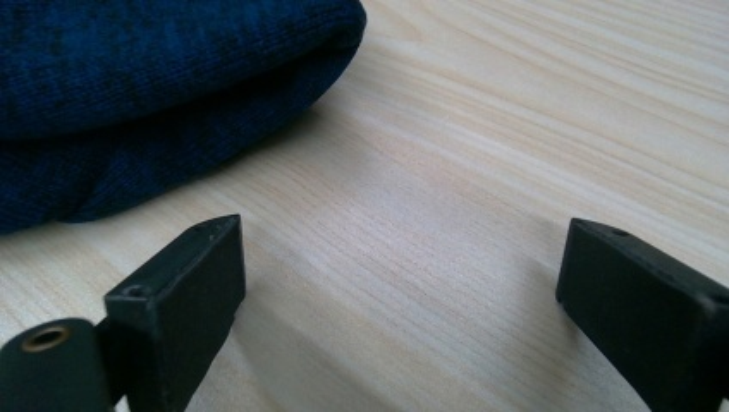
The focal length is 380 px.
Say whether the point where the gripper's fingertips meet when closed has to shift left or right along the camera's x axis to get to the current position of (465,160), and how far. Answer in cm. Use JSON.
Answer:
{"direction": "right", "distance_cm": 2.4}

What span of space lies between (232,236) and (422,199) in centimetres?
6.0

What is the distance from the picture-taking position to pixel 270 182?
4.67 inches

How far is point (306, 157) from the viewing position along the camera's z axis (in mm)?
123

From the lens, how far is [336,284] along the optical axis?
103mm

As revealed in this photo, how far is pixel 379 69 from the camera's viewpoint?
0.468 ft

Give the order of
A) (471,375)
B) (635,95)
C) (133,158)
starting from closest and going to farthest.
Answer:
(471,375) → (133,158) → (635,95)

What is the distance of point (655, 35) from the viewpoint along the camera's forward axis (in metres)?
0.151

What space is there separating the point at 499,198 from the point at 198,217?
3.65 inches

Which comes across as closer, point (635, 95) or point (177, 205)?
point (177, 205)

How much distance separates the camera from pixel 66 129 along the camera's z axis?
101 mm

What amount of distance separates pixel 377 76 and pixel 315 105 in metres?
0.027

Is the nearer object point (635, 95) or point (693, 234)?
point (693, 234)

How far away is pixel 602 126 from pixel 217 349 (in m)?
0.138

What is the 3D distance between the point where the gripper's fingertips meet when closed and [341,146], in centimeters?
3.3

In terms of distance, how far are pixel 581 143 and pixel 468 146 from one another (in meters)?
0.039

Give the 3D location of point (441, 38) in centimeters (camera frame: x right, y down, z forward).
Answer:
(3.1, -6.8, 15.1)

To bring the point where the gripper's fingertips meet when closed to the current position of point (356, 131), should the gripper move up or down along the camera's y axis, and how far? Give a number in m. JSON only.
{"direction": "up", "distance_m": 0.032}

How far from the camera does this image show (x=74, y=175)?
108 mm

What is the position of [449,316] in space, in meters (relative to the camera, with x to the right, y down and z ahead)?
(0.023, 0.030, 0.099)

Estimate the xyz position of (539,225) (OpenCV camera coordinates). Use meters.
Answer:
(0.053, 0.006, 0.112)

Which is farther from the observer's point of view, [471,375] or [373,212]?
[373,212]

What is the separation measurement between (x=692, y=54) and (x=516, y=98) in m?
0.076

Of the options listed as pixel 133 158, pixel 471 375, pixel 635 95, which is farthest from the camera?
pixel 635 95

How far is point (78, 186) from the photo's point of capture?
10.9 centimetres

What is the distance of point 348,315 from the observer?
10.0 cm

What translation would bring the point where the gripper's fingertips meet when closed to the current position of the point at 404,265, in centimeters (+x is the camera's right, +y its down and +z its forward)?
(0.3, 1.0, -0.6)
